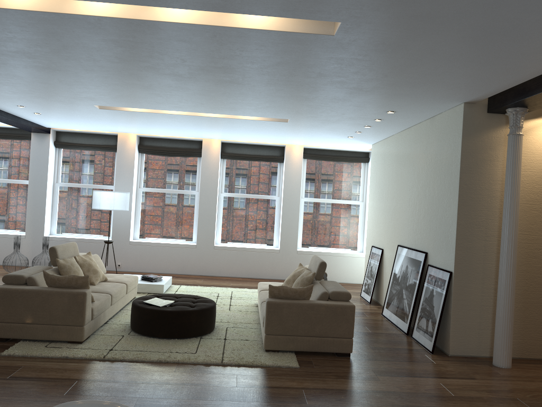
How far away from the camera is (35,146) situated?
10.1 meters

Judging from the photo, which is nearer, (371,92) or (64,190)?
(371,92)

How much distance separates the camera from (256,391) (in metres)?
4.13

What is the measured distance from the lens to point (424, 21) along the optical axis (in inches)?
130

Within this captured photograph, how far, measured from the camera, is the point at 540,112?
221 inches

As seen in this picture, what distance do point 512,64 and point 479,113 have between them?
153cm

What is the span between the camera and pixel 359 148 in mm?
10275

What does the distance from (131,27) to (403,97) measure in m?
3.19

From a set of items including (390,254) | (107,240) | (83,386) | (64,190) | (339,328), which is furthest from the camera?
(64,190)

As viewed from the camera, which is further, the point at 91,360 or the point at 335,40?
the point at 91,360

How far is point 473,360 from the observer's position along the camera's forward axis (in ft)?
17.8

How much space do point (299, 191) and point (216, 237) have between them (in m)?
2.16

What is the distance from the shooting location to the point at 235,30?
3.68 metres

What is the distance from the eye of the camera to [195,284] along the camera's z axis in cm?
925

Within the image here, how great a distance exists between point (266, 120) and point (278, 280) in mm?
4165

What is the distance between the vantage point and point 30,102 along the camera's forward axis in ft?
23.6

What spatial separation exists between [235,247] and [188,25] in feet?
23.5

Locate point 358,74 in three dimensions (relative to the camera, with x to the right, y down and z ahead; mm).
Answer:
(870, -1282, 4689)

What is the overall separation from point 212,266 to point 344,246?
3.07 metres

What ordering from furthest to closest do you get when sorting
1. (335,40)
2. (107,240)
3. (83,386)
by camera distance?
(107,240)
(83,386)
(335,40)

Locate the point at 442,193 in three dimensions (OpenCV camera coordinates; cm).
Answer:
(219, -13, 599)

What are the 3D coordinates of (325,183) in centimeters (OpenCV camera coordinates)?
(127, -47, 1087)

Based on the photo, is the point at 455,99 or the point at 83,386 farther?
the point at 455,99
